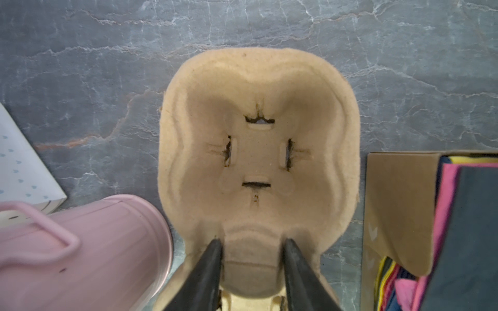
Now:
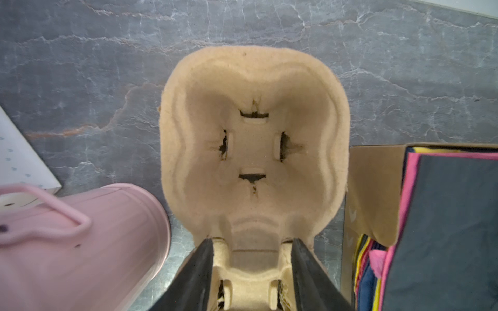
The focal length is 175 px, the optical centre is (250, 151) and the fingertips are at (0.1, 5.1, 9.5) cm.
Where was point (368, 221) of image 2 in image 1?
[392, 243]
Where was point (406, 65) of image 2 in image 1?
[434, 59]
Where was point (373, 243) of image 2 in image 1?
[399, 269]
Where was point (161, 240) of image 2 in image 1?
[162, 255]
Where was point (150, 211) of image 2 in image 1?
[150, 224]
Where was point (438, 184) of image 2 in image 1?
[484, 202]
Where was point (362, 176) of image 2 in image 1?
[383, 189]
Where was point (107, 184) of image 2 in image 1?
[109, 196]
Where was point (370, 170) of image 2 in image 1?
[393, 182]
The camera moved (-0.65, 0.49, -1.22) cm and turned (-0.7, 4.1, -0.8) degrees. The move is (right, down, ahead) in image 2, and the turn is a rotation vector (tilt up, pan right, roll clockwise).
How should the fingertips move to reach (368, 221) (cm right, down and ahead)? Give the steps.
In image 1: (392, 243)
Lens distortion: small
Without the rotation = (392, 243) rotated by (0.7, -4.1, 0.8) degrees = (370, 237)
Parallax in y = 237 − 221 = 16 px
Pixels from centre = 237 − 151 = 86 px
Depth = (focal length × move down − pixels from centre × move ahead) / parallax = (175 × 0.49 − 86 × (-1.22)) / 16 = (85.75 − (-104.92)) / 16 = 190.67 / 16 = 11.9 cm
Right of the camera ≈ 8.1 cm
Down from the camera ≈ 4.5 cm
From the fingertips = (right, down, depth) − fingertips = (8.1, 4.5, 11.9) − (0.1, 5.1, 9.5) = (8.0, -0.6, 2.4) cm
If I closed now, would that point be between the fingertips? no
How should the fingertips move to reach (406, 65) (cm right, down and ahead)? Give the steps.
In image 1: (434, 59)
Lens distortion: small
Without the rotation = (434, 59) rotated by (0.7, -4.1, 0.8) degrees = (412, 65)
Parallax in x = 412 − 406 = 6 px, too small to triangulate
Depth ≈ 16.9 cm
Right of the camera ≈ 15.2 cm
Down from the camera ≈ -7.7 cm
From the fingertips = (right, down, depth) − fingertips = (15.2, -7.7, 16.9) − (0.1, 5.1, 9.5) = (15.1, -12.8, 7.4) cm
If I closed now, would that point be between the fingertips? no
